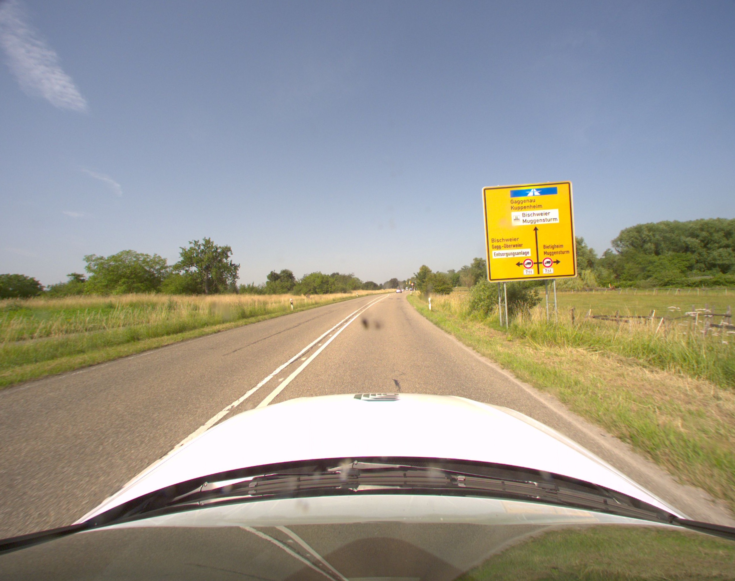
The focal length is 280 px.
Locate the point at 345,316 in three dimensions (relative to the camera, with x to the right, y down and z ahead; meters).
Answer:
(-1.60, 1.62, 16.23)

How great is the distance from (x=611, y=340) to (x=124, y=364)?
38.8 feet

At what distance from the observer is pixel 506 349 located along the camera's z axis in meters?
6.88

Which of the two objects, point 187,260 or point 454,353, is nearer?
point 454,353

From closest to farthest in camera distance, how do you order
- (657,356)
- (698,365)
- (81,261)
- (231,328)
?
(698,365)
(657,356)
(231,328)
(81,261)

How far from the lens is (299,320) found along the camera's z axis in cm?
1434

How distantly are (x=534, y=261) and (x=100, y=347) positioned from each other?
46.3 ft

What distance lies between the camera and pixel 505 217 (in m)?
9.89

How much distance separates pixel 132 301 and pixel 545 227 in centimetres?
3190

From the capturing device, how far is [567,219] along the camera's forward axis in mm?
9760

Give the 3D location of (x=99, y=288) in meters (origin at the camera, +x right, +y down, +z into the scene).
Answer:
(-38.25, -0.06, 38.49)

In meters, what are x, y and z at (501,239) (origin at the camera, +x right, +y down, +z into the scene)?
(4.63, -1.77, 9.90)

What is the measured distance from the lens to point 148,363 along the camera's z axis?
6090 millimetres

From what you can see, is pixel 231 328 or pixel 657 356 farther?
pixel 231 328

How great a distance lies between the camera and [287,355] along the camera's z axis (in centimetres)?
675

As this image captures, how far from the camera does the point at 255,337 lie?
9233 millimetres

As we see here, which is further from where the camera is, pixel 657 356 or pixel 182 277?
pixel 182 277

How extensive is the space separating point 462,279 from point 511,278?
65.6 inches

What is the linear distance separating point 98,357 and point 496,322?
1230 centimetres

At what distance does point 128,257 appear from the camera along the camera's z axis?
41516 mm

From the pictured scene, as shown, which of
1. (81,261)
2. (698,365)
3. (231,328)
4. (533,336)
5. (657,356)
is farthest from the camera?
(81,261)

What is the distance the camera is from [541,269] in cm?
982

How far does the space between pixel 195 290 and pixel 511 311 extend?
147 feet
